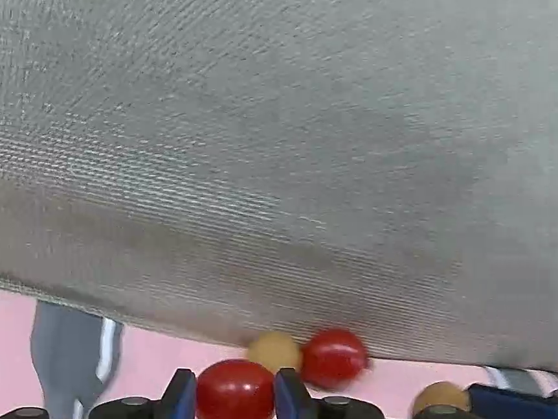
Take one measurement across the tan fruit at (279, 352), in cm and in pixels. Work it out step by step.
Real size ~ 2.4 cm
Endpoints: (246, 352), (300, 352)
Size in the image = 300 - 246 = 54 px
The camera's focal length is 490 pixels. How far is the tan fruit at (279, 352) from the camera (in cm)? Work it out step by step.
Distance from the camera = focal length * real size / size in the image = 490 * 2.4 / 54 = 21.8 cm
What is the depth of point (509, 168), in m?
0.181
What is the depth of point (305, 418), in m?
0.106
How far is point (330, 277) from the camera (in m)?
0.206
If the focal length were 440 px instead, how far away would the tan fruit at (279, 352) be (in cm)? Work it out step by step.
Distance from the camera = focal length * real size / size in the image = 440 * 2.4 / 54 = 19.6 cm
